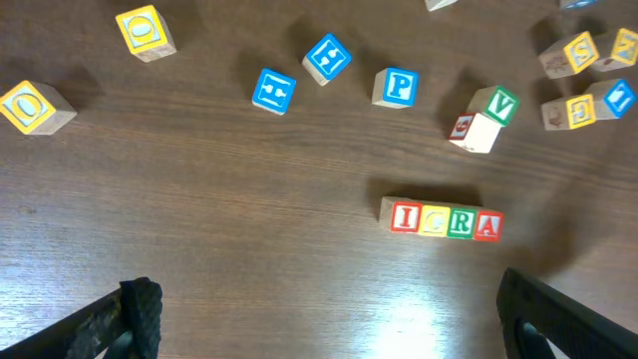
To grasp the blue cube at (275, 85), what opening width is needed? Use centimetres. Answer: 3.0 cm, roughly.
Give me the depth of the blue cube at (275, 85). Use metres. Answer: That's 0.275 m.
